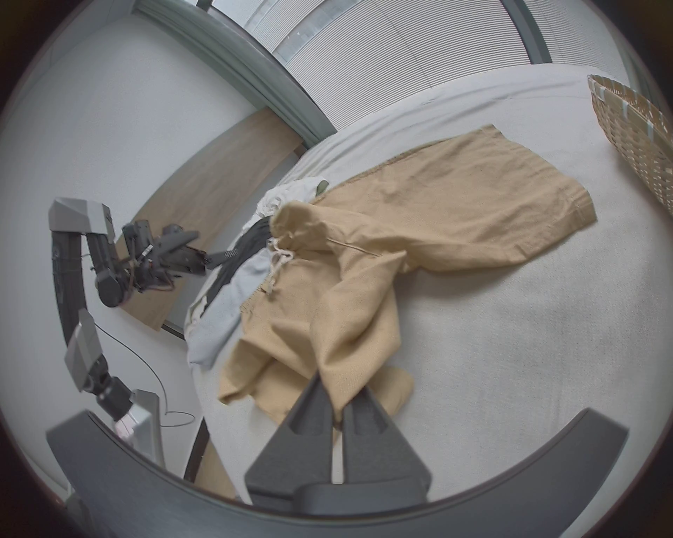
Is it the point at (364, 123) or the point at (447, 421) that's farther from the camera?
the point at (364, 123)
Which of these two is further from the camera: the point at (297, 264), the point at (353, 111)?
the point at (353, 111)
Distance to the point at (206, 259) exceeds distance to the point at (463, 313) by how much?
6.7 inches
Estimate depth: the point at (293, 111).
39.1 inches
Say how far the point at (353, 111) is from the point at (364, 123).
17.0 inches
